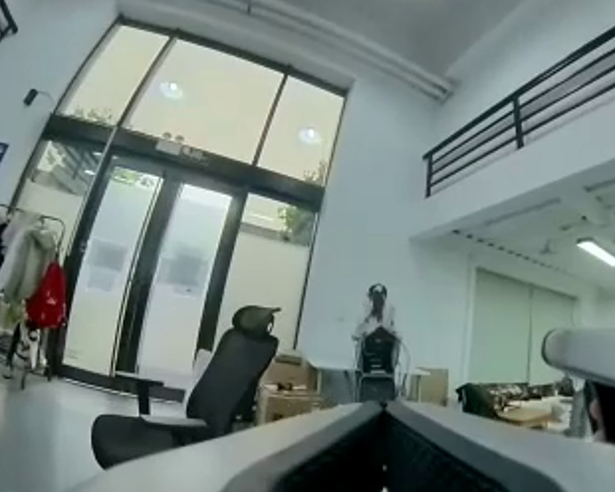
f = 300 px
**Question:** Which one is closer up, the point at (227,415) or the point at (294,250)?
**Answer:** That's the point at (227,415).

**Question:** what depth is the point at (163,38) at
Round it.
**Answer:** About 3.3 meters from the camera.

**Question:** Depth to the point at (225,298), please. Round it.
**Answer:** About 3.0 meters from the camera.

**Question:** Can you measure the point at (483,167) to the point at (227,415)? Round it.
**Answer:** Somewhere around 3.0 meters.

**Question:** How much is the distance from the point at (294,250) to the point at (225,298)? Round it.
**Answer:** Around 0.9 meters.

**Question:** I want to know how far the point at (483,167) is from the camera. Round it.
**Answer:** I'd say 2.6 meters.

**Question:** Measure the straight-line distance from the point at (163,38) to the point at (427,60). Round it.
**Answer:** Around 3.6 meters.

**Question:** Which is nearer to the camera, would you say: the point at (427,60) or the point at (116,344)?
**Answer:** The closer one is the point at (116,344).

